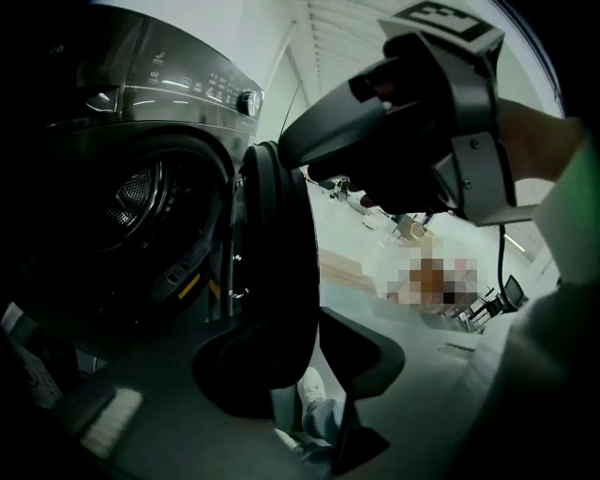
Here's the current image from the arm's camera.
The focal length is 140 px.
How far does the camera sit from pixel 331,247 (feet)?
6.3 feet
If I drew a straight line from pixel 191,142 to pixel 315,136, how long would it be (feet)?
0.8 feet
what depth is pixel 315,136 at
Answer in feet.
0.2 feet
